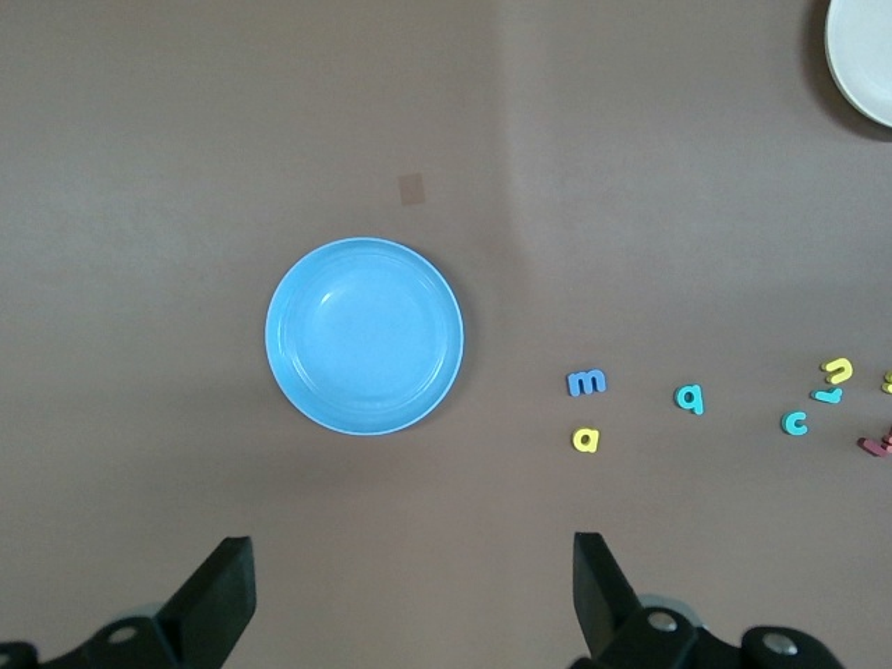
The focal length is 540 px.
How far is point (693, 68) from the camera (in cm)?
52.4
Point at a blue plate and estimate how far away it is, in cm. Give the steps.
Position in the image: (364, 336)
Opposite edges: (294, 266), (435, 408)
Apparent size = sqrt((435 - 294)^2 + (408 - 266)^2) = 200 px
Real size ≈ 19.9 cm
Depth = focal length * real size / apparent size = 540 * 19.9 / 200 = 53.7 cm
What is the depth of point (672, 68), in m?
0.525
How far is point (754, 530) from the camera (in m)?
0.575
